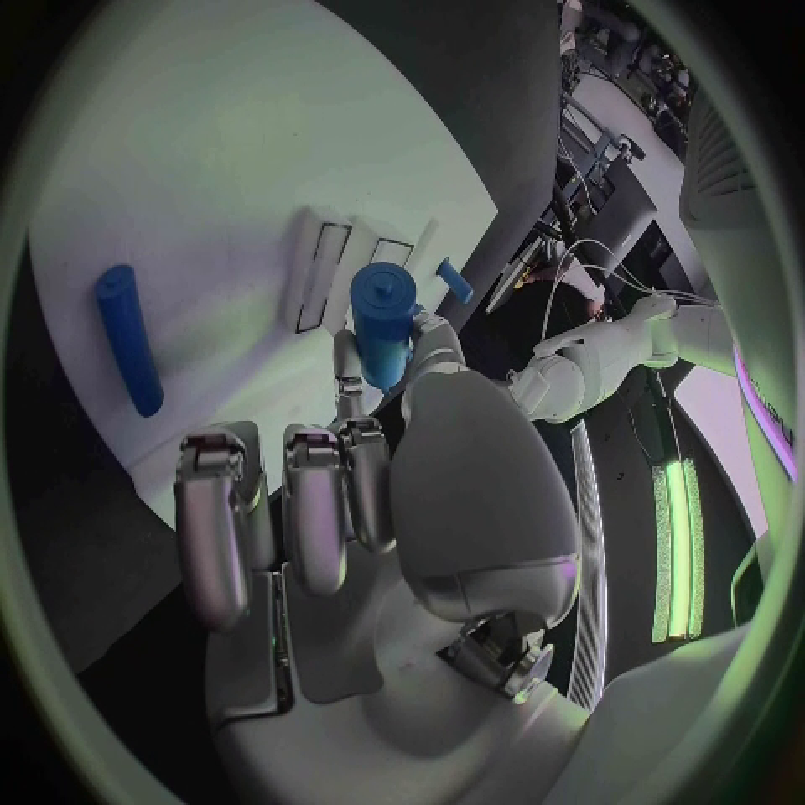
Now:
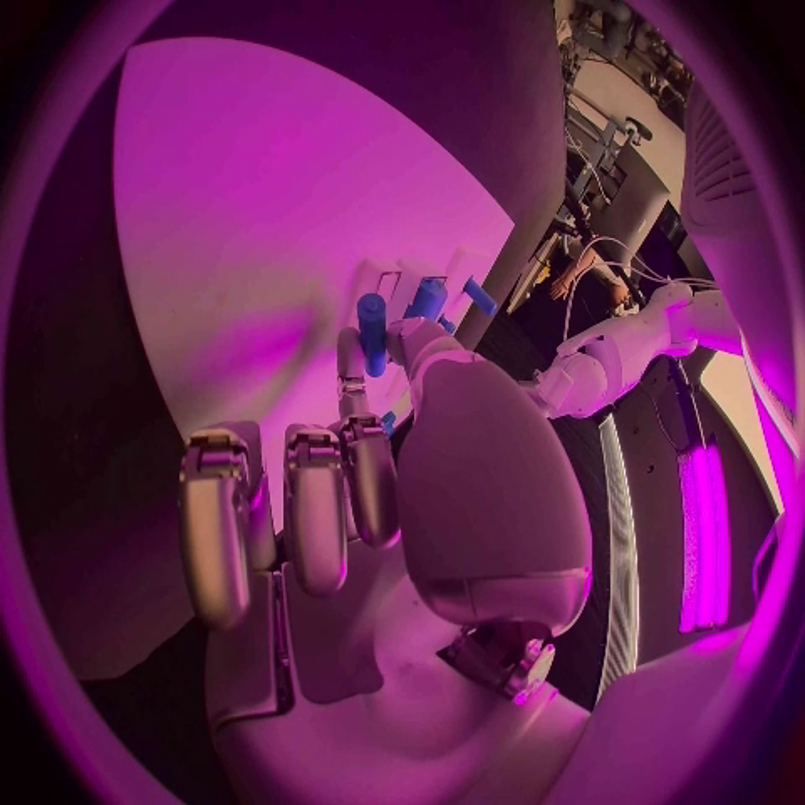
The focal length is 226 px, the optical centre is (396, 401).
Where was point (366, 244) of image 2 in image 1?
[309, 188]
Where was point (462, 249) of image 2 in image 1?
[436, 222]
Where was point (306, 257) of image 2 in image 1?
[225, 195]
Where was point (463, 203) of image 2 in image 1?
[440, 166]
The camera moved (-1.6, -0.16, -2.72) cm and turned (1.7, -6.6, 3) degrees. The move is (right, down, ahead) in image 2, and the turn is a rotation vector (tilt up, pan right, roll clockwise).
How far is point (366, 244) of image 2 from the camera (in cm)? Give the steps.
Same point in image 1: (309, 188)
Lens distortion: too large to triangulate
Estimated depth ~ 11.0 cm
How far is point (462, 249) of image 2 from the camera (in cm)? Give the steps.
Same point in image 1: (436, 222)
Lens distortion: too large to triangulate
Estimated depth ~ 19.4 cm
